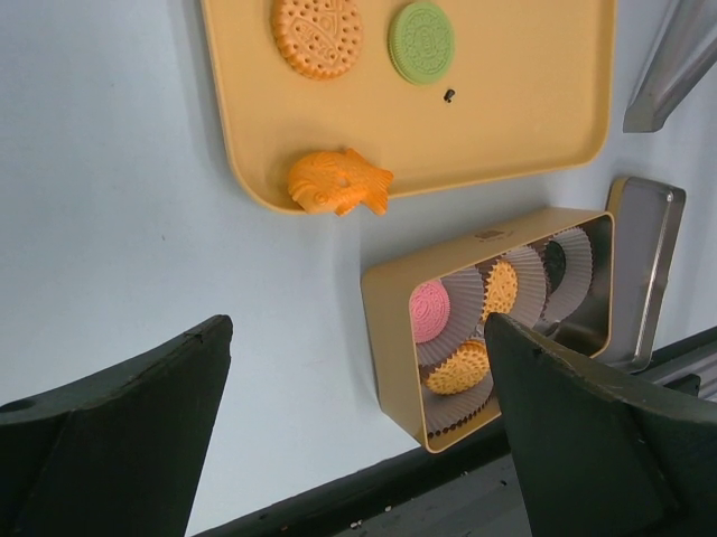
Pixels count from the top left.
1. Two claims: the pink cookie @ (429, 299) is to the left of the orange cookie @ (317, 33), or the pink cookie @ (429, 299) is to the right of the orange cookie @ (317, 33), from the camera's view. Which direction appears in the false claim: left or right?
Left.
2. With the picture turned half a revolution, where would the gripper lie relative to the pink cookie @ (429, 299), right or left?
Right.
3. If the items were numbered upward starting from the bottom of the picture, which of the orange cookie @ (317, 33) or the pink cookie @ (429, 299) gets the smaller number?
The pink cookie.
